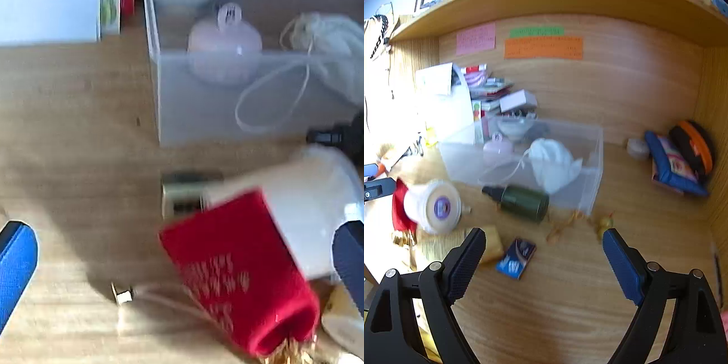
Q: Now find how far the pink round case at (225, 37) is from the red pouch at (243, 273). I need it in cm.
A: 19.3 centimetres.
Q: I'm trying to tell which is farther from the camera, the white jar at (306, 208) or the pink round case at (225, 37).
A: The pink round case.
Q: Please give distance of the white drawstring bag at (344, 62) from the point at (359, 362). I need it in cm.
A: 16.7 centimetres.
